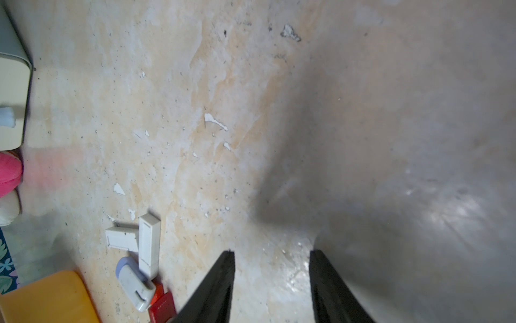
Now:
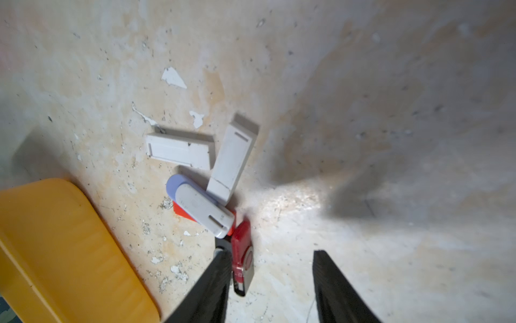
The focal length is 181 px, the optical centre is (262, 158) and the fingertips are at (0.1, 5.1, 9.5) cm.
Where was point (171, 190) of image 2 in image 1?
[117, 272]
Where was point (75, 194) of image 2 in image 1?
[74, 282]
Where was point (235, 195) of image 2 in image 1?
[159, 269]
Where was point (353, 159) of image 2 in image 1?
[209, 232]
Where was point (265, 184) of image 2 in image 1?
[172, 258]
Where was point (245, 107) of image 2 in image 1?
[152, 203]
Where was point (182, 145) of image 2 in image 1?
[122, 235]
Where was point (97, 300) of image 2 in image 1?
out of view
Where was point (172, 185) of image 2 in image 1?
[118, 267]
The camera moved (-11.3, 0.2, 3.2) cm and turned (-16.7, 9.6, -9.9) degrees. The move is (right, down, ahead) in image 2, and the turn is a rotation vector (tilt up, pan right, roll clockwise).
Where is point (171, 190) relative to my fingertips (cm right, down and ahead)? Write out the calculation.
Match in image 1: (117, 272)
Lens distortion: small
Corrected for the turn = (117, 272) rotated by (16.7, -9.6, 9.9) degrees = (67, 192)
Disparity in x = 67 - 171 = -104 px
Pixels from centre = 67 - 262 = -195 px
Depth = (focal length * move right - pixels from centre * move ahead) / disparity = (181 * (-11.3) - (-195) * 3.2) / (-104) = (-2045.3 - (-624)) / (-104) = -1421.3 / (-104) = 13.7 cm
Right of the camera ≈ -6.9 cm
Down from the camera ≈ 2.3 cm
Offset = (right, down, depth) - fingertips = (-6.9, 2.3, 13.7) - (0.1, 5.1, 9.5) = (-7.0, -2.8, 4.2) cm
Between the fingers? no
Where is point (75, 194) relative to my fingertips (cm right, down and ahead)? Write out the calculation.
Match in image 1: (74, 282)
Lens distortion: small
Corrected for the turn = (74, 282) rotated by (16.7, -9.6, 9.9) degrees = (14, 196)
Disparity in x = 14 - 75 = -61 px
Pixels from centre = 14 - 262 = -248 px
Depth = (focal length * move right - pixels from centre * move ahead) / disparity = (181 * (-11.3) - (-248) * 3.2) / (-61) = (-2045.3 - (-793.6)) / (-61) = -1251.7 / (-61) = 20.5 cm
Right of the camera ≈ -21.3 cm
Down from the camera ≈ 3.8 cm
Offset = (right, down, depth) - fingertips = (-21.3, 3.8, 20.5) - (0.1, 5.1, 9.5) = (-21.4, -1.3, 11.0) cm
Between the fingers? no
